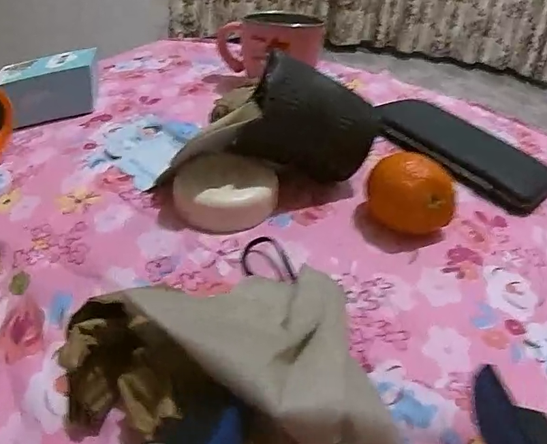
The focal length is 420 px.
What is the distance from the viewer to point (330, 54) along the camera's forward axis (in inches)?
86.39

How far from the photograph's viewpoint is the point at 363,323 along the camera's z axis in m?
0.175

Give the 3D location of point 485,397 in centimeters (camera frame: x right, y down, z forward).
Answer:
(5.2, 4.4, 9.0)

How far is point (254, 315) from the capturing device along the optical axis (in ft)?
0.424

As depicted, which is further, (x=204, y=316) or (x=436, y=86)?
(x=436, y=86)

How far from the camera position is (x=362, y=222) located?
0.233 meters

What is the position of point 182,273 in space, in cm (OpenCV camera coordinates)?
(-4.4, 2.3, 19.6)

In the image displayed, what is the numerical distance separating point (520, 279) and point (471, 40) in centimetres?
255.7

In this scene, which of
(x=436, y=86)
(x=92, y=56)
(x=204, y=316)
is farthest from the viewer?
(x=436, y=86)

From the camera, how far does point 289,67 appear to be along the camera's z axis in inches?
8.68

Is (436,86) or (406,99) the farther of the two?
(436,86)

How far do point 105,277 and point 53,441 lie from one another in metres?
0.084

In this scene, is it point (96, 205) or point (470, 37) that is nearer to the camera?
point (96, 205)

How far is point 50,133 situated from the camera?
0.321 meters

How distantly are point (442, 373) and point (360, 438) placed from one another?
63 mm

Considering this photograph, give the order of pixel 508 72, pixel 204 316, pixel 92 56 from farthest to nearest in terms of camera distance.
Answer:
1. pixel 508 72
2. pixel 92 56
3. pixel 204 316

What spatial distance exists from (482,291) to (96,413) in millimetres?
185

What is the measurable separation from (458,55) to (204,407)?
2.710 metres

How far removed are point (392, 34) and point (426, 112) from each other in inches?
86.83

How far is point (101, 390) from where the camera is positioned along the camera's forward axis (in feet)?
0.431

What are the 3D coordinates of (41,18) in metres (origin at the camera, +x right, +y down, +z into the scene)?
(-1.035, -0.868, 1.441)

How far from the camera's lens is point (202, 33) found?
2.163 metres

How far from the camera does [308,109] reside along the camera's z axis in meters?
0.218
